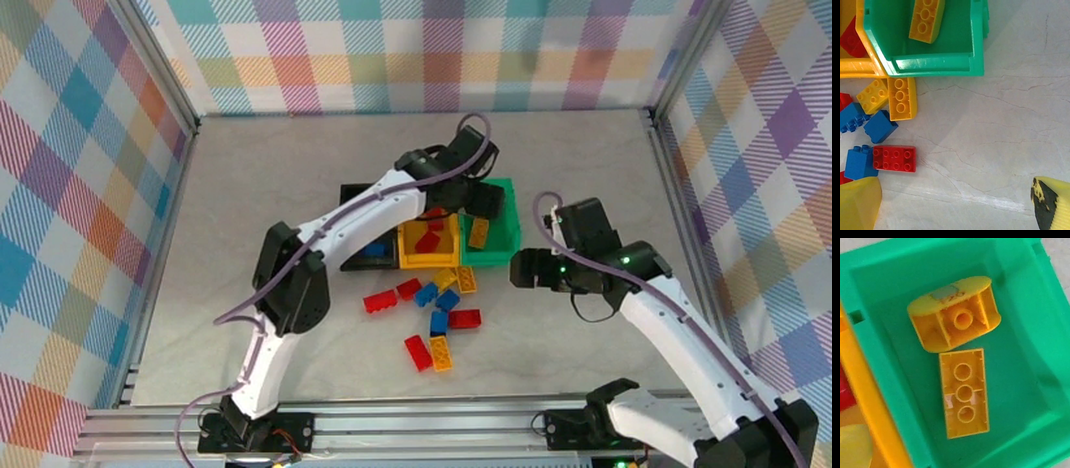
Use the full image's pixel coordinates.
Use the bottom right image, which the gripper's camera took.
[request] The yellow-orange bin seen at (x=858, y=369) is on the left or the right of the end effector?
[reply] left
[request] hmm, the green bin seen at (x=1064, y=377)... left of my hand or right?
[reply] right
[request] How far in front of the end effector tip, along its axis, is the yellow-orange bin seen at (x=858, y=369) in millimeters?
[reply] 54 mm
